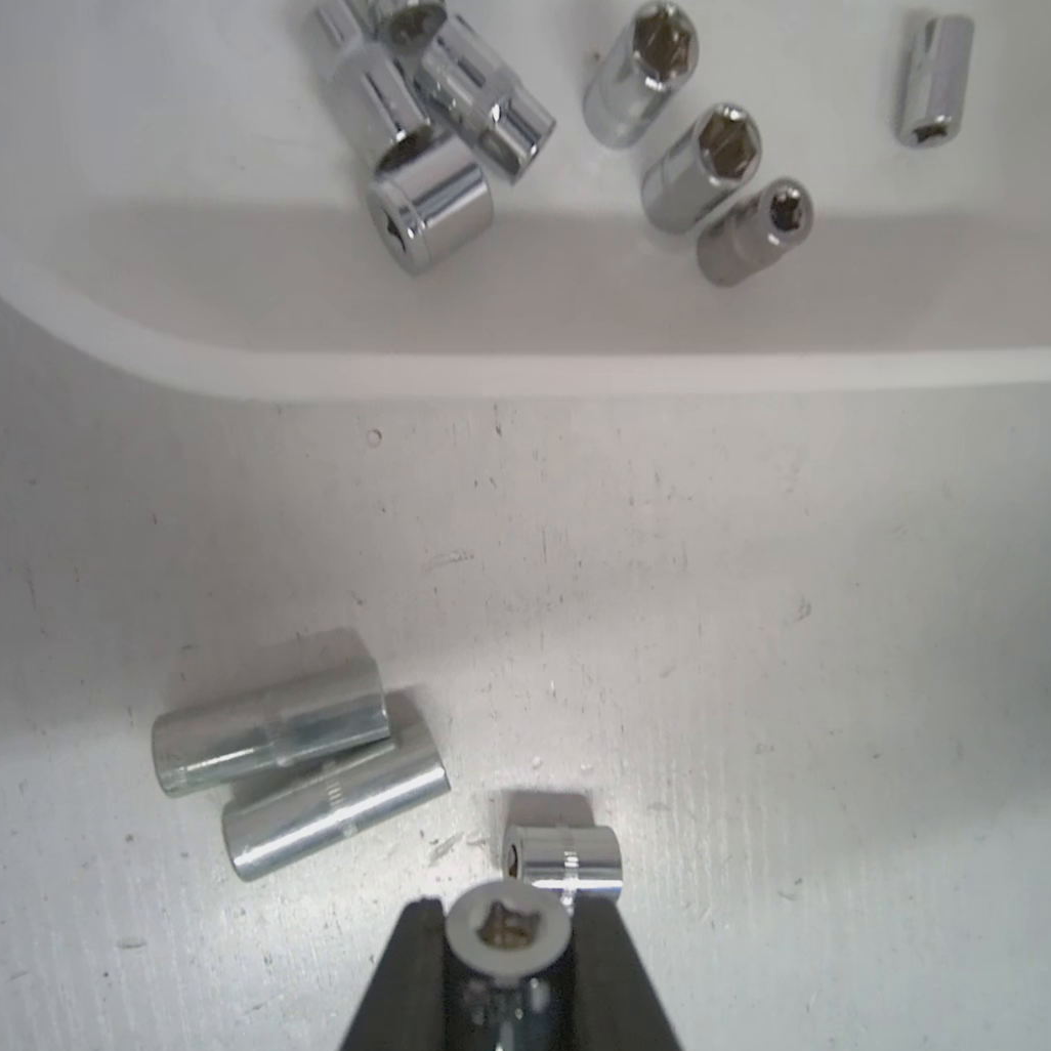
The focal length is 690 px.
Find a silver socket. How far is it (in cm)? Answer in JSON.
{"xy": [645, 67], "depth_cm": 15.2}
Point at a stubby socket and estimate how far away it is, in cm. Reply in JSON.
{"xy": [461, 71], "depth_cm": 15.4}
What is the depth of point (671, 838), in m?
0.181
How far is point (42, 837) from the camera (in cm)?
14.8
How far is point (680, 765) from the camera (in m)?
0.181
